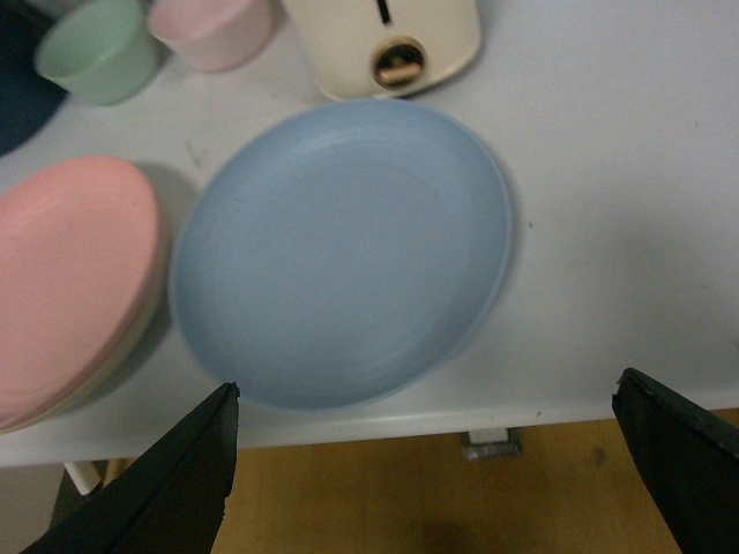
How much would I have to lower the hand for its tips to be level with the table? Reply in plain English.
To bring its tips level with the table, the hand must descend 0.159 metres.
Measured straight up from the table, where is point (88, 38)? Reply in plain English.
Relative to the table, the height of point (88, 38) is 0.031 metres.
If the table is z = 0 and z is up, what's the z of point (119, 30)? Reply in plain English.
Relative to the table, the height of point (119, 30) is 0.026 metres.
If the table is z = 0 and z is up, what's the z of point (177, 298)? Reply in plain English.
Measured up from the table, point (177, 298) is at 0.029 metres.
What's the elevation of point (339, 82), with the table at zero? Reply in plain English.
Relative to the table, the height of point (339, 82) is 0.036 metres.
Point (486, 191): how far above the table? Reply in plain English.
Relative to the table, the height of point (486, 191) is 0.016 metres.
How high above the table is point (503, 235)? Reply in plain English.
Relative to the table, the height of point (503, 235) is 0.020 metres.
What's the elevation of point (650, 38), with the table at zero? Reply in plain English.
Relative to the table, the height of point (650, 38) is 0.000 metres.
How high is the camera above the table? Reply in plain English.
The camera is 0.257 metres above the table.
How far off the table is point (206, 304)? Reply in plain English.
Point (206, 304) is 0.015 metres above the table.
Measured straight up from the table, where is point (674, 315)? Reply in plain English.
Measured up from the table, point (674, 315) is at 0.000 metres.
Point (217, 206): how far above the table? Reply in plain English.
Measured up from the table, point (217, 206) is at 0.017 metres.
